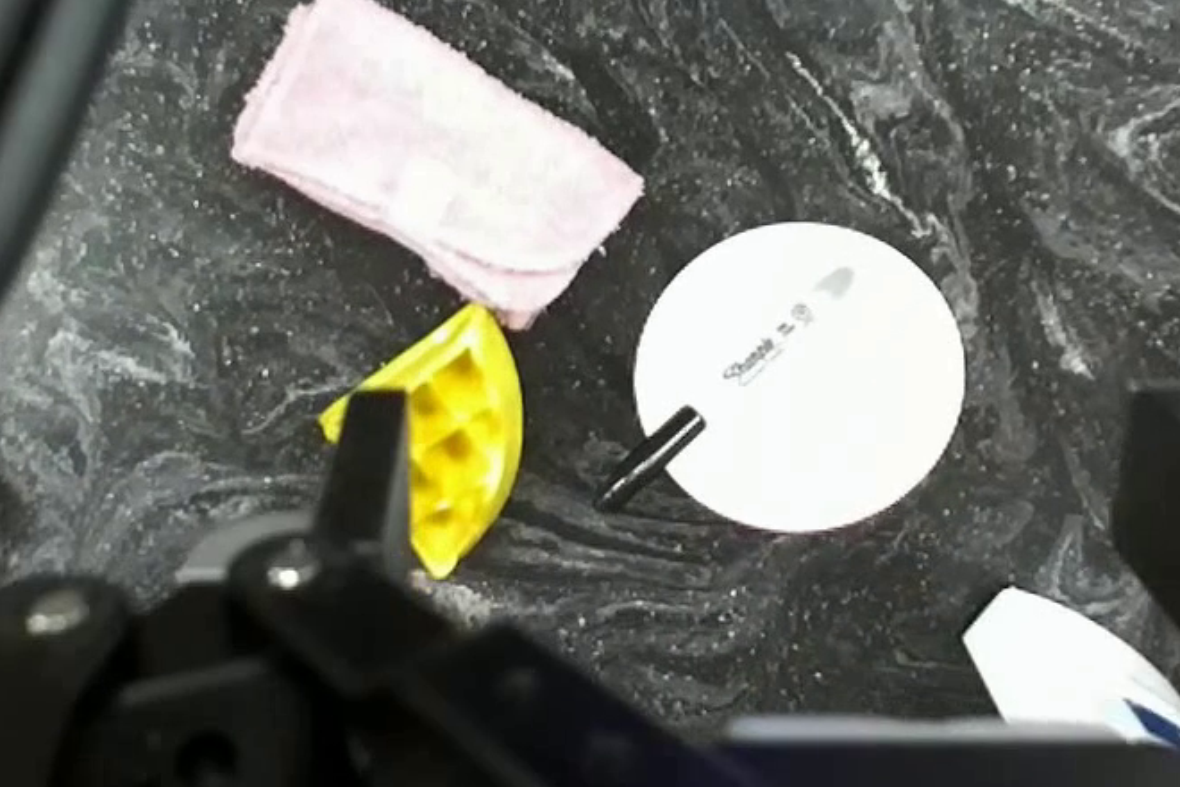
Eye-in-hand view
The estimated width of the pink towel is 72 mm.
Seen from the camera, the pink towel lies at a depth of 497 mm.
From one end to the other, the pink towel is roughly 141 mm.
